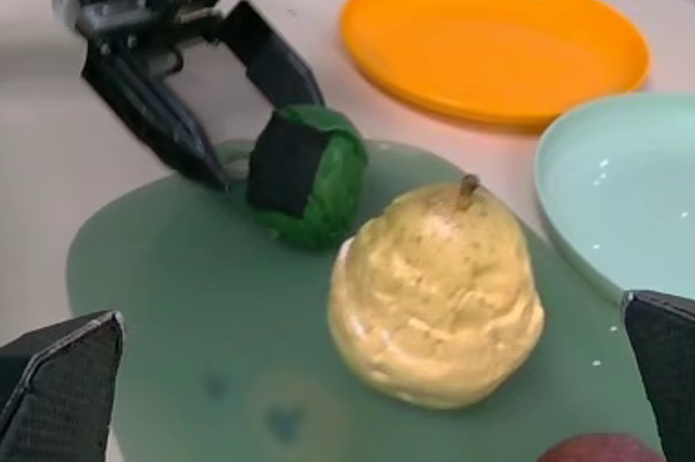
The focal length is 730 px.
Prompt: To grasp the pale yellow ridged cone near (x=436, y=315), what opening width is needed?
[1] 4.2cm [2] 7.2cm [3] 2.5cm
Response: [2]

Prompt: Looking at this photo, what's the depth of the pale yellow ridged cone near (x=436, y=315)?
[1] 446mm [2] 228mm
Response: [2]

